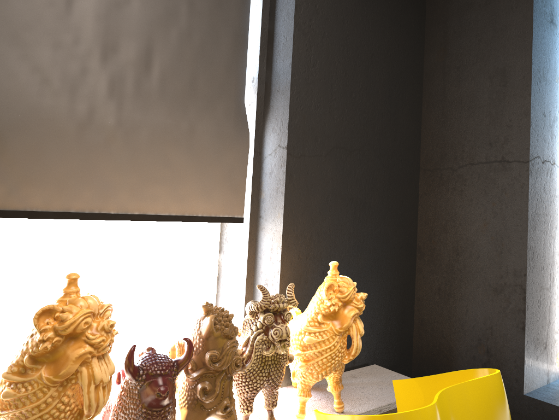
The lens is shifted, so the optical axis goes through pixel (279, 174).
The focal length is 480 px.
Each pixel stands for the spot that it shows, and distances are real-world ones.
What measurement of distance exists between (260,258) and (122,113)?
3.28 feet

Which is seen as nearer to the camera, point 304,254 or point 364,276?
point 304,254

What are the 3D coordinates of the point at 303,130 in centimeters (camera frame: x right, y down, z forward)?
(12, -22, 247)

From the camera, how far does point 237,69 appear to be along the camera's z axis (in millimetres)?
2494

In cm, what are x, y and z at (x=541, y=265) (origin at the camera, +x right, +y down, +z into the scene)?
(143, 49, 264)

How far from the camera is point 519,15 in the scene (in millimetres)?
2667

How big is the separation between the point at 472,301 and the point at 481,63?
4.49 ft

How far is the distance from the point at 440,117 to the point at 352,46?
2.48 ft

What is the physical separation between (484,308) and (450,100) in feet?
4.03

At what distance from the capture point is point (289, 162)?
241cm

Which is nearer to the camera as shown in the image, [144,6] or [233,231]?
[144,6]

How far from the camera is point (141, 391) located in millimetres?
1458

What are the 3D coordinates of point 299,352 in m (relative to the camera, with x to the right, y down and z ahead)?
(0.08, 0.72, 1.95)

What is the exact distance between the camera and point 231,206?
2458mm

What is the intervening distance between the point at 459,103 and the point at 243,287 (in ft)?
5.51

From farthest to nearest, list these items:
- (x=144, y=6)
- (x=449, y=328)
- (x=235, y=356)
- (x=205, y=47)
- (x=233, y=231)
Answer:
(x=449, y=328)
(x=233, y=231)
(x=205, y=47)
(x=144, y=6)
(x=235, y=356)

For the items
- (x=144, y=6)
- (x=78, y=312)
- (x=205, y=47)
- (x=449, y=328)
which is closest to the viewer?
(x=78, y=312)

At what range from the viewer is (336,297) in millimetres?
1956

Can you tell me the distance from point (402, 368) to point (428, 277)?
0.58 meters

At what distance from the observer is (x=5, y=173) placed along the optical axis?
182 cm

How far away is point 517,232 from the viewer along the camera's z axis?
2.58m

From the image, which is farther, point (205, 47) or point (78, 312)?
point (205, 47)

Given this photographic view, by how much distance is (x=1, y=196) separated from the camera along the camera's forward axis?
1815mm
